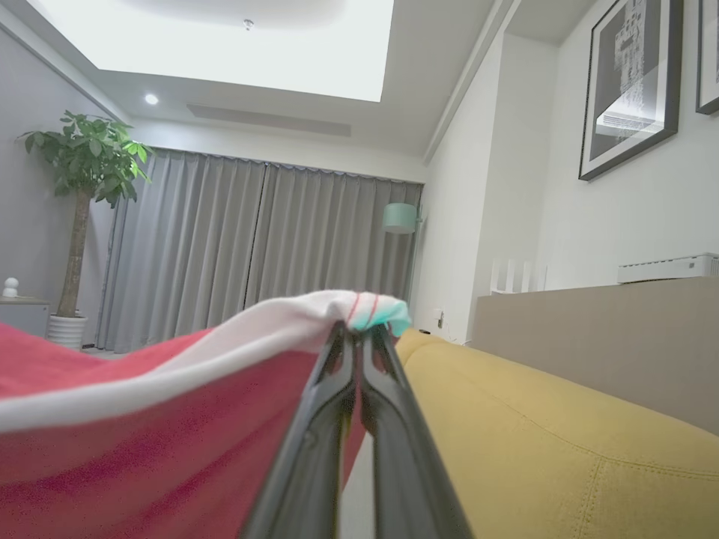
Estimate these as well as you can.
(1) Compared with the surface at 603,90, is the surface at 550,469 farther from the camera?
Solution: no
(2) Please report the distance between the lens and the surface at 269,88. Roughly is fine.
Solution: around 10 feet
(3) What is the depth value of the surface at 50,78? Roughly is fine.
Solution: around 9 feet
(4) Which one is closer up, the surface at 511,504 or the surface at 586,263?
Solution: the surface at 511,504
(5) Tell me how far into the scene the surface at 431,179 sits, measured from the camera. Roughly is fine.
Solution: around 11 feet
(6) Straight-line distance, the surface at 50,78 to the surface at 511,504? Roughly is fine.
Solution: around 13 feet
